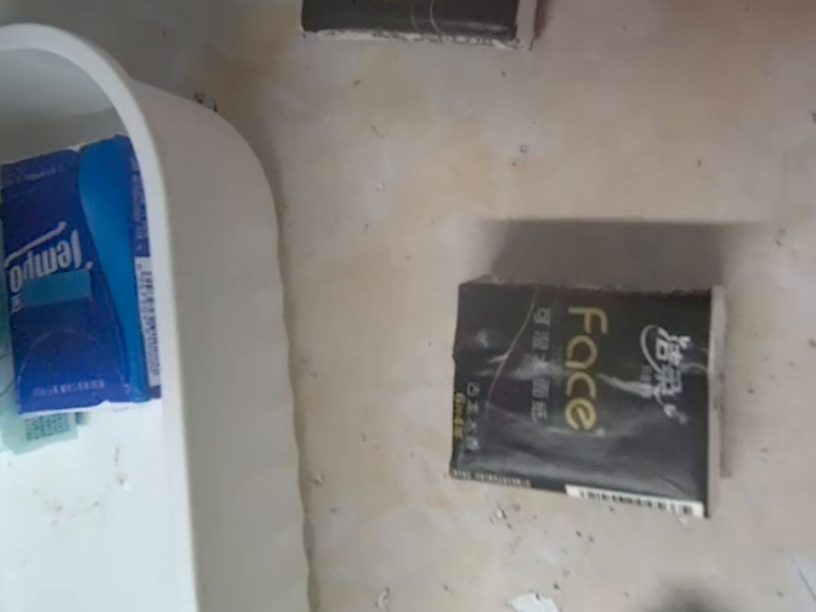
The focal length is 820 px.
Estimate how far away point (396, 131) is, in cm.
23.1
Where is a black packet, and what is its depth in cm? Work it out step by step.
Pixel: (588, 398)
Edge pixels: (454, 391), (716, 404)
Span in the image = sqrt((716 - 454)**2 + (404 - 391)**2) = 262 px
Actual span ~ 5.9 cm
Depth = focal length * actual span / span in the image = 820 * 5.9 / 262 = 18.5 cm
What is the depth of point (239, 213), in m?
0.220
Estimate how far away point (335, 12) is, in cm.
21.4
